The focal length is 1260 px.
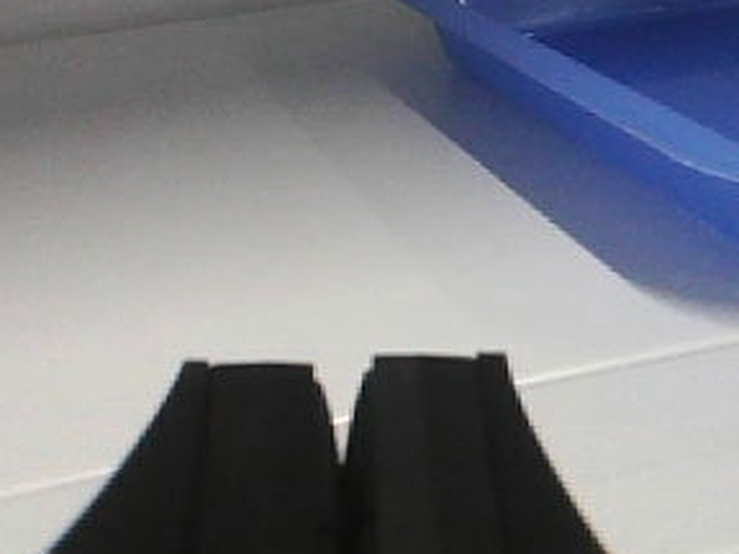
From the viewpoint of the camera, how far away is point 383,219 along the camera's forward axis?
0.316m

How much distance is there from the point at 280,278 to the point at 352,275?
0.016 meters

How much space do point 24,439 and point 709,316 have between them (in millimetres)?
133

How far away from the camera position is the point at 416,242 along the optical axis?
0.985ft

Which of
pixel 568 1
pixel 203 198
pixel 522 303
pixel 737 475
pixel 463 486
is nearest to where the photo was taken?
pixel 463 486

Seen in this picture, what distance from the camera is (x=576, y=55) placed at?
0.434 metres

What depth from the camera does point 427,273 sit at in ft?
0.935

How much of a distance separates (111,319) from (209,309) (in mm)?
21

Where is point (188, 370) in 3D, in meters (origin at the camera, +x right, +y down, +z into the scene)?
(-0.017, 0.009, 0.118)

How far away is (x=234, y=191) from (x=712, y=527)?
17.9cm

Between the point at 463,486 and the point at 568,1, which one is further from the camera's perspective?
the point at 568,1

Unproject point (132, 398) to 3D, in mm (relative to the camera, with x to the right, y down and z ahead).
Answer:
(-45, 23, 245)

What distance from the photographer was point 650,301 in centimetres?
26.3

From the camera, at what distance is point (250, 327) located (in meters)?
0.269

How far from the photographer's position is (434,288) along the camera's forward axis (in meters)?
0.278

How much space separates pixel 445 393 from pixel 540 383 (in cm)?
13.2

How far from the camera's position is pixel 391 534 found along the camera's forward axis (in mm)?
91

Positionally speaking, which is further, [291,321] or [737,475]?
[291,321]

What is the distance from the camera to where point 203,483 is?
0.097 metres

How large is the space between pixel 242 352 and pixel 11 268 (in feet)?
0.256

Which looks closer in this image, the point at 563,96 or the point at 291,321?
the point at 291,321

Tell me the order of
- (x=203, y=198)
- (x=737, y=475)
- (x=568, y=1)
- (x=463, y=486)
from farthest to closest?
(x=568, y=1), (x=203, y=198), (x=737, y=475), (x=463, y=486)

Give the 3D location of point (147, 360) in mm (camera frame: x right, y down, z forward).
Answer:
(-45, 17, 259)
